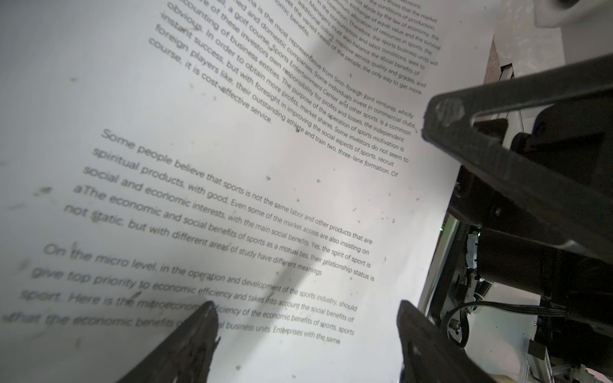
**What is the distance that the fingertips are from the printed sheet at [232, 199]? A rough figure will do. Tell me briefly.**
2 inches in a straight line.

